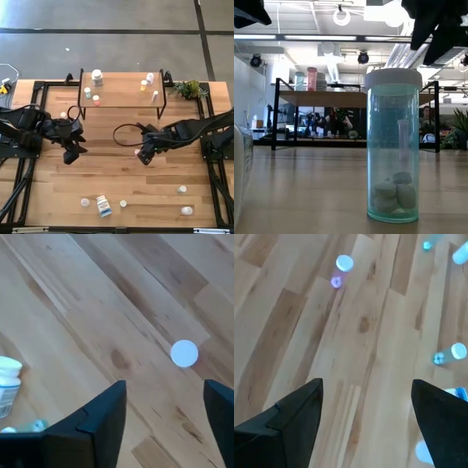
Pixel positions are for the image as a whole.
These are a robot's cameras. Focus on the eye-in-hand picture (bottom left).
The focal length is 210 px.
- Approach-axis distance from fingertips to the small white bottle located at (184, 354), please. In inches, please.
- 3.8 in ahead.
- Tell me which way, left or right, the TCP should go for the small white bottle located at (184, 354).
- I'm going with right.
